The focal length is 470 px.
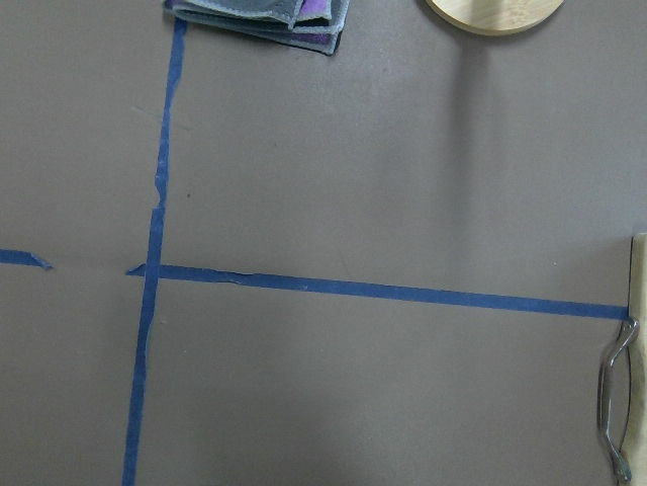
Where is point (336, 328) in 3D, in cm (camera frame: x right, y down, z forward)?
(0.8, 6.4, 34.4)

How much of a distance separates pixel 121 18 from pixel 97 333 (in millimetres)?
235

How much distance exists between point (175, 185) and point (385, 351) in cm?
19.8

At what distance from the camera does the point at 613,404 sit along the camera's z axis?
344 millimetres

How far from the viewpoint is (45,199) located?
1.131ft

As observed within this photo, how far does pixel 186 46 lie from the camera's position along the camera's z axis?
1.149 feet

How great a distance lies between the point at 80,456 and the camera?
33.8cm

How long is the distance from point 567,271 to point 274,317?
22.0 centimetres

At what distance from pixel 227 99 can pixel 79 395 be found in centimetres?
24.3

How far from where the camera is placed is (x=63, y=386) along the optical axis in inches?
13.40

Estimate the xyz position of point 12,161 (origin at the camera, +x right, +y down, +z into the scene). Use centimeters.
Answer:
(-23.2, -5.9, 34.6)

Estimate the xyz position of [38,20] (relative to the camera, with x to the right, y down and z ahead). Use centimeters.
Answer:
(-21.5, -16.6, 35.0)

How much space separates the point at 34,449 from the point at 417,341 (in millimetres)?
289

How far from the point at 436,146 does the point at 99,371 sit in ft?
0.98

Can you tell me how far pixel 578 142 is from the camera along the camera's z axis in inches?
13.83

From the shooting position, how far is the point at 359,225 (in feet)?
1.14

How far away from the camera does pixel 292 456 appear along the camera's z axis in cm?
34.0

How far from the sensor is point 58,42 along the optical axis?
0.35 m
